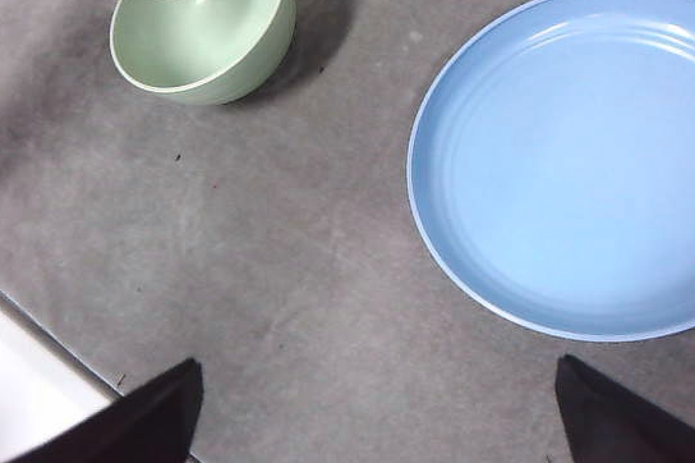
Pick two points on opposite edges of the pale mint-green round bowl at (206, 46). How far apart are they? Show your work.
Actual size ≈ 12.9 cm
Edge pixels: (113, 18), (294, 18)
Size in the image = 294 − 113 = 181 px
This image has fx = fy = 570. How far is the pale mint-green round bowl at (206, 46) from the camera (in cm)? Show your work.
Distance = focal length × actual size / size in the image = 570 × 12.9 / 181 = 40.6 cm
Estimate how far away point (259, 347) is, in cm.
35.0
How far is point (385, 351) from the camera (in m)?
0.325
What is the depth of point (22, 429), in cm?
38.3
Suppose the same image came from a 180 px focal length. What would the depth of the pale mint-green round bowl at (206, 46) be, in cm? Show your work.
Distance = focal length × actual size / size in the image = 180 × 12.9 / 181 = 12.8 cm
